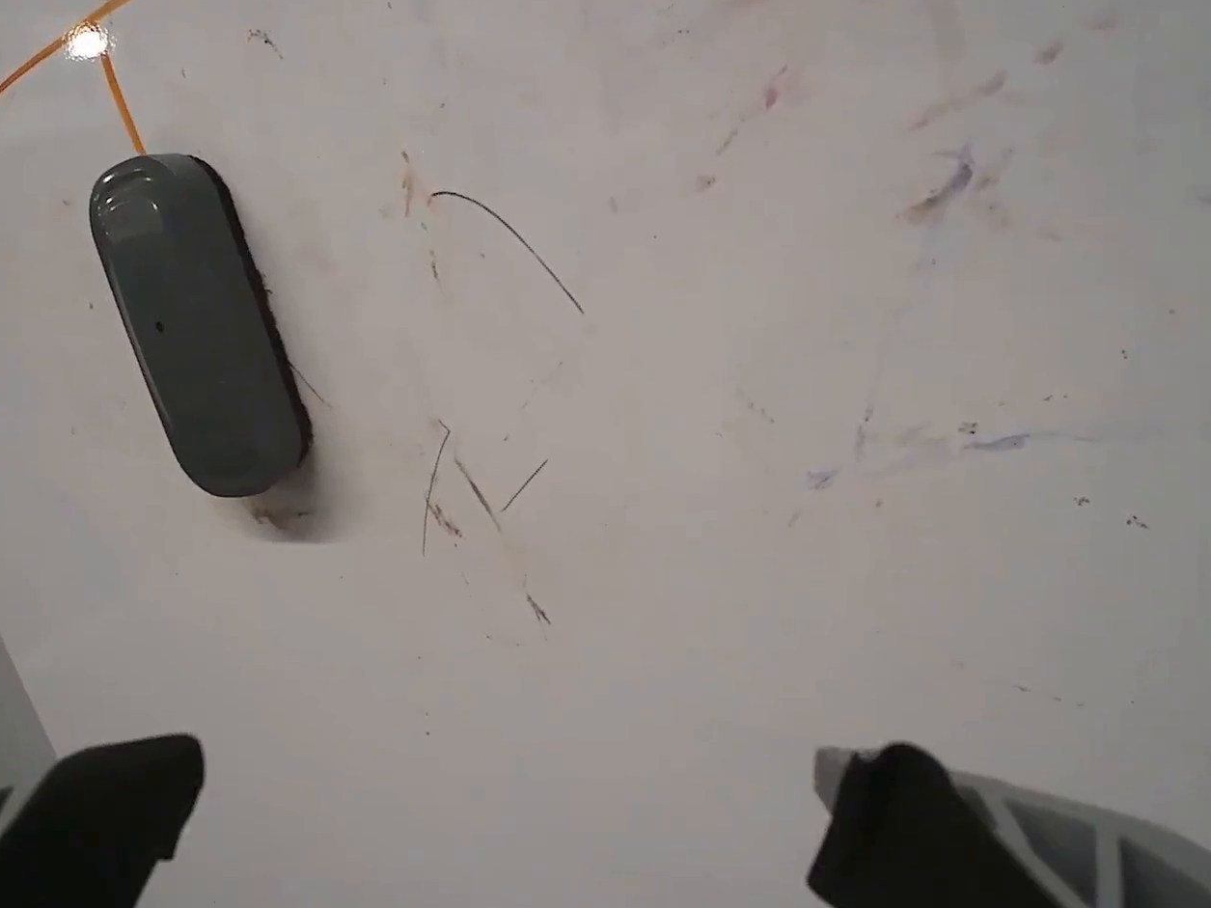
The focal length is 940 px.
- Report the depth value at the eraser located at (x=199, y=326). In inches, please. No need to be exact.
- roughly 13 in
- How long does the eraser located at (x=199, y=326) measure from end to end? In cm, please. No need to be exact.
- roughly 12 cm
